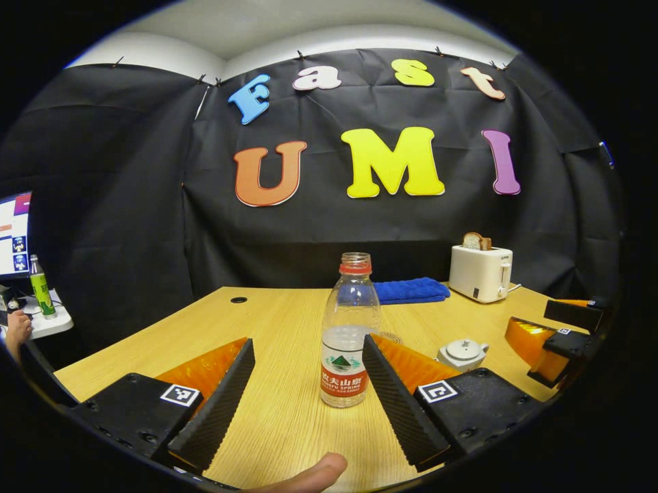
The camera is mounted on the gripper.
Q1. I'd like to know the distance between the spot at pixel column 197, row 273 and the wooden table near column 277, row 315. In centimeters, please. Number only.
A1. 49.5

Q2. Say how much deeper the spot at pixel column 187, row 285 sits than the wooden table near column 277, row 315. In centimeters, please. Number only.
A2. 24.6

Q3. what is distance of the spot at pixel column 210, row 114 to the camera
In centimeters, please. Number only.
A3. 76.0

